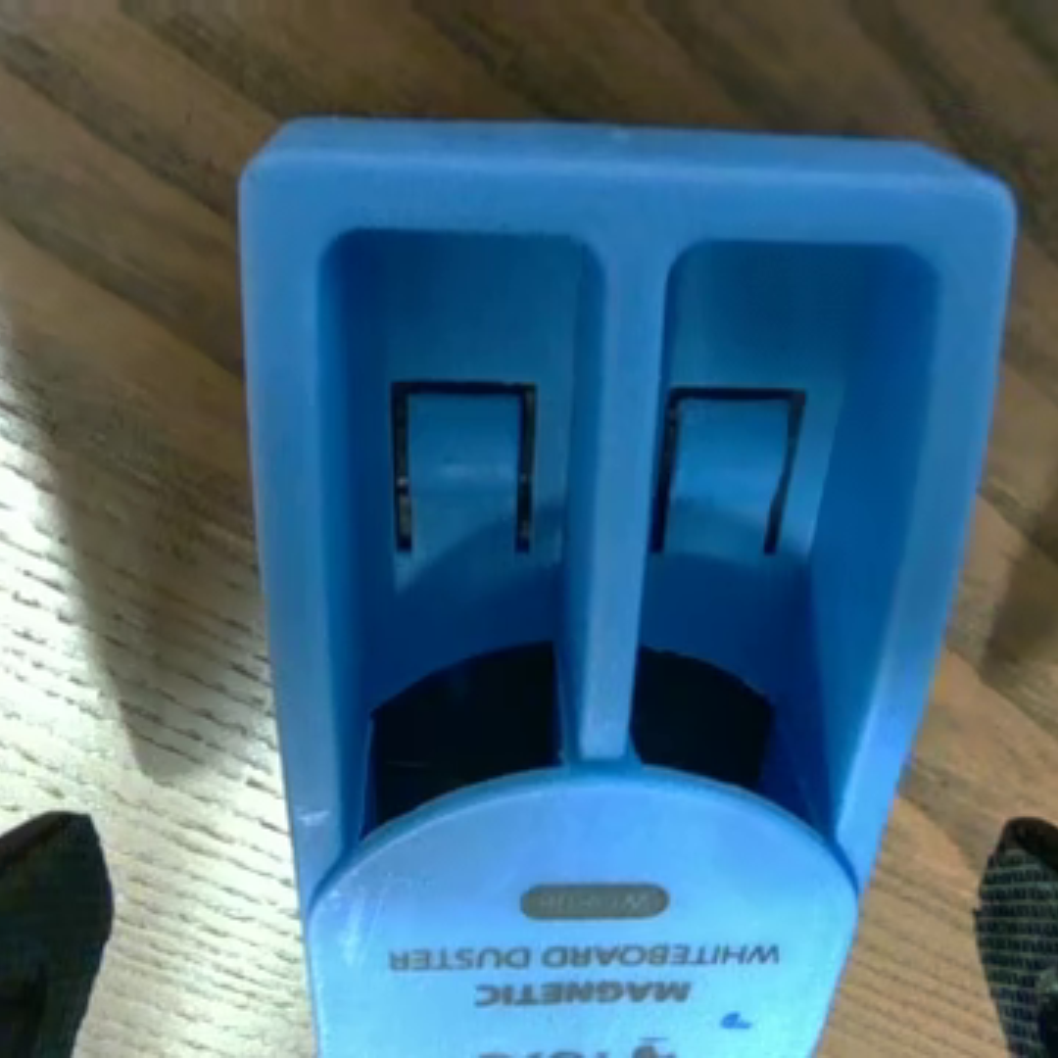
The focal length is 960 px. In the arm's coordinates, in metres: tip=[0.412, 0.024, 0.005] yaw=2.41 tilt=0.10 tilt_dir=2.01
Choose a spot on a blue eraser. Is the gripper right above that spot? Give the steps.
Blue eraser: pixel (624, 339)
Spot straight below the gripper: (526, 868)
Gap right in the picture ≈ 0.005 m
Gap up in the picture ≈ 0.056 m
Picture right, in the arm's axes = (cos(yaw), sin(yaw)) = (cos(2.41), sin(2.41)) = (-0.744, 0.668)
Picture up, in the arm's axes = (-sin(yaw), cos(yaw)) = (-0.668, -0.744)
Move = gap right × picture right + gap up × picture up = 0.005 × (-0.744, 0.668) + 0.056 × (-0.668, -0.744) = (-0.041, -0.038) m
Target = tip + move = (0.412, 0.024) + (-0.041, -0.038) = (0.371, -0.014) m
Length of the move = √((-0.041)² + (-0.038)²) = 0.056 m
Lined up (within 0.02 m)? 0.056 ≥ 0.02, so no
